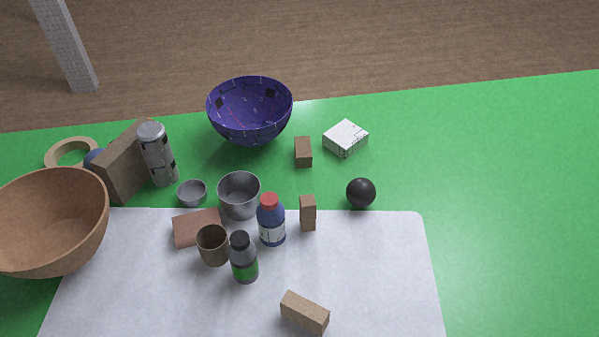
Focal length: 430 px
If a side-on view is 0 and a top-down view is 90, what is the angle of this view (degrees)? 47
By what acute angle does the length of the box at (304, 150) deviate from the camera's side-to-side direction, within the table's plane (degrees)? 86
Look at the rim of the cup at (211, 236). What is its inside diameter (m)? 0.05
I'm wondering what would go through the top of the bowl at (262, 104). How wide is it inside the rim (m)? 0.18
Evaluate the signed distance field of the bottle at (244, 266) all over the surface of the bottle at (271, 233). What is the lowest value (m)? 0.04
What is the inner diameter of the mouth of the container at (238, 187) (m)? 0.08
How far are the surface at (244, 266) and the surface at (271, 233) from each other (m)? 0.08
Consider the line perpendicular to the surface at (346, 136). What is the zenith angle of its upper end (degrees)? 0
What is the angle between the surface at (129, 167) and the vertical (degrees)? 0
